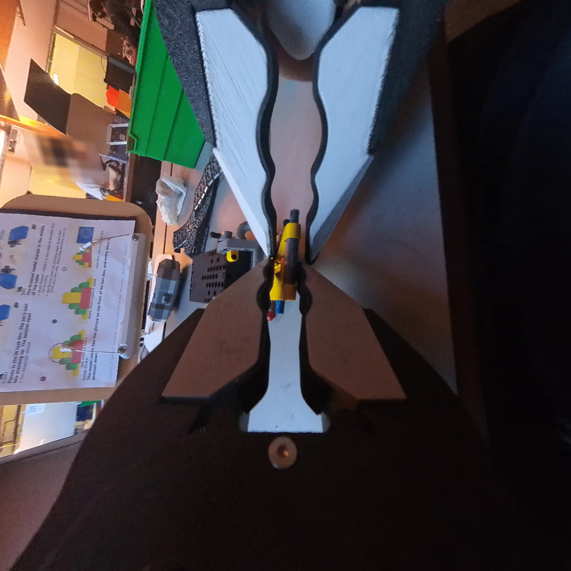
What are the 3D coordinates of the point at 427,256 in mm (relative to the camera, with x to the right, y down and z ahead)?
(63, -13, 106)

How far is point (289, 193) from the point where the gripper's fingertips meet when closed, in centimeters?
7.3

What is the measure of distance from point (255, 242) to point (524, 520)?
0.184 meters

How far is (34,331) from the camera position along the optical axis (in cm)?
37.5

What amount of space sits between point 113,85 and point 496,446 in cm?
510.1

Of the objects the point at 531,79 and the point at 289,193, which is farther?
the point at 289,193

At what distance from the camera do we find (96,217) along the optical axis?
0.428 meters

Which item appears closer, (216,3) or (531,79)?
(216,3)

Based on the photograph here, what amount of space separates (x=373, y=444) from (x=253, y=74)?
4.77 inches

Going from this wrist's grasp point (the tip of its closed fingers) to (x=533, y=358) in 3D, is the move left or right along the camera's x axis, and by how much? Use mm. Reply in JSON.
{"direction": "right", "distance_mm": 94}

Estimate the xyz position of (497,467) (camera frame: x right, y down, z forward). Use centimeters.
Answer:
(7.4, 6.4, 8.4)

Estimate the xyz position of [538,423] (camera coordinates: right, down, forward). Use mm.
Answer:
(90, 49, 85)

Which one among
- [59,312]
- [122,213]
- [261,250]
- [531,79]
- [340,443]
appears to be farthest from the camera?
[122,213]

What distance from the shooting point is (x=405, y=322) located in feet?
0.363

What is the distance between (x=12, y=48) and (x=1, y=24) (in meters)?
0.298

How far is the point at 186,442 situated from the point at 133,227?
0.472m

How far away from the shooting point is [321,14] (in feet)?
0.298

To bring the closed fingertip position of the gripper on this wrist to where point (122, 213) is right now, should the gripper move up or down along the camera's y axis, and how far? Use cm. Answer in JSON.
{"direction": "up", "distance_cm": 11.7}

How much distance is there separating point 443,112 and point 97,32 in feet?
25.040

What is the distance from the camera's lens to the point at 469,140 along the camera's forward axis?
0.113 metres

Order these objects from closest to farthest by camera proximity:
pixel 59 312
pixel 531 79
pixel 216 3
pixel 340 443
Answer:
pixel 340 443 → pixel 216 3 → pixel 531 79 → pixel 59 312

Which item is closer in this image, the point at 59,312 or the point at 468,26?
the point at 468,26

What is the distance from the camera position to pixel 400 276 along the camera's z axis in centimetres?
11.5

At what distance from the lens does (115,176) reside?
6.643 feet

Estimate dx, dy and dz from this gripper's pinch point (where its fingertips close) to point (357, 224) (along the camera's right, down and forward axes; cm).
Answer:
(4.2, -2.0, -1.5)

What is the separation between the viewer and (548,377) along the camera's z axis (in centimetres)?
8.7

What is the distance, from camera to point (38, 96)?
135.0cm
